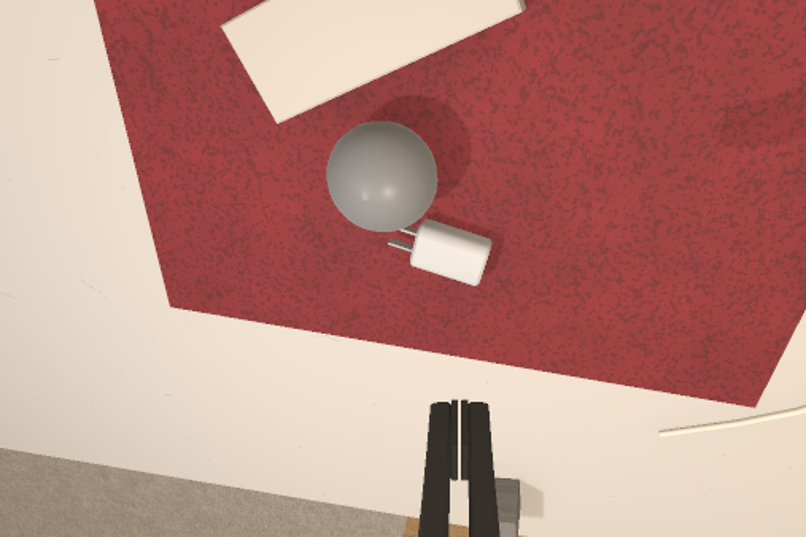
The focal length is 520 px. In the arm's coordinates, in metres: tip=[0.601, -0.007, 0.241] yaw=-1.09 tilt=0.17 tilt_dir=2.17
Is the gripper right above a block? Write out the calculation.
Block: pixel (379, 7)
Going straight down, the gripper lands at: (512, 192)
Offset right in the image ≈ -0.069 m
Offset up in the image ≈ 0.103 m
Image right, in the arm's axes = (cos(yaw), sin(yaw)) = (cos(-1.09), sin(-1.09)) = (0.462, -0.887)
Image up, in the arm's axes = (-sin(yaw), cos(yaw)) = (0.887, 0.462)
Move = offset right × image right + offset up × image up = -0.069 × (0.462, -0.887) + 0.103 × (0.887, 0.462) = (0.059, 0.109) m
Target = tip + move = (0.601, -0.007) + (0.059, 0.109) = (0.660, 0.102) m
Length of the move = √(0.059² + 0.109²) = 0.124 m
Lined up (within 0.02 m)? 0.124 ≥ 0.02, so no
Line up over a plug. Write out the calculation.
Plug: pixel (447, 251)
Going straight down, the gripper lands at: (512, 192)
Offset right in the image ≈ -0.038 m
Offset up in the image ≈ -0.036 m
Image right, in the arm's axes = (cos(yaw), sin(yaw)) = (cos(-1.09), sin(-1.09)) = (0.462, -0.887)
Image up, in the arm's axes = (-sin(yaw), cos(yaw)) = (0.887, 0.462)
Move = offset right × image right + offset up × image up = -0.038 × (0.462, -0.887) + (-0.036) × (0.887, 0.462) = (-0.049, 0.017) m
Target = tip + move = (0.601, -0.007) + (-0.049, 0.017) = (0.552, 0.010) m
Length of the move = √((-0.049)² + 0.017²) = 0.052 m
Lined up already (within 0.02 m)? 0.052 ≥ 0.02, so no
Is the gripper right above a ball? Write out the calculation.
Ball: pixel (382, 177)
Going straight down, the gripper lands at: (512, 192)
Offset right in the image ≈ -0.064 m
Offset up in the image ≈ 0.026 m
Image right, in the arm's axes = (cos(yaw), sin(yaw)) = (cos(-1.09), sin(-1.09)) = (0.462, -0.887)
Image up, in the arm's axes = (-sin(yaw), cos(yaw)) = (0.887, 0.462)
Move = offset right × image right + offset up × image up = -0.064 × (0.462, -0.887) + 0.026 × (0.887, 0.462) = (-0.007, 0.069) m
Target = tip + move = (0.601, -0.007) + (-0.007, 0.069) = (0.594, 0.062) m
Length of the move = √((-0.007)² + 0.069²) = 0.069 m
Lined up (within 0.02 m)? 0.069 ≥ 0.02, so no
